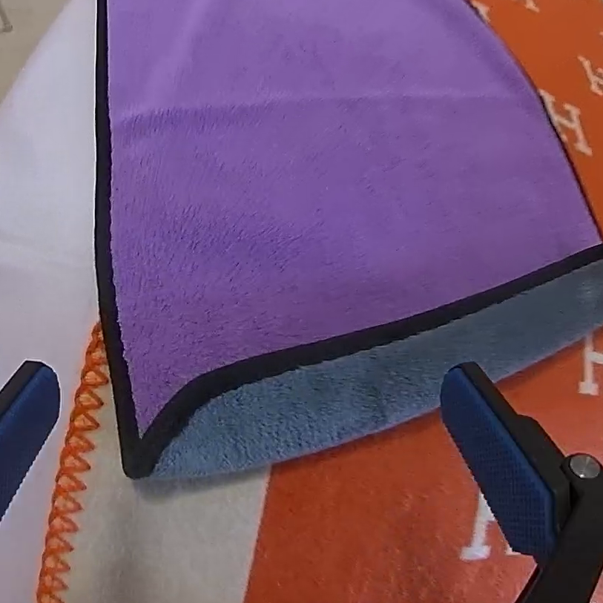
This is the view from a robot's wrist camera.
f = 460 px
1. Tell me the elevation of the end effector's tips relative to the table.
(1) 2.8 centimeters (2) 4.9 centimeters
(2)
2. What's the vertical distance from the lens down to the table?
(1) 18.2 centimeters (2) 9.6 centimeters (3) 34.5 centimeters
(1)
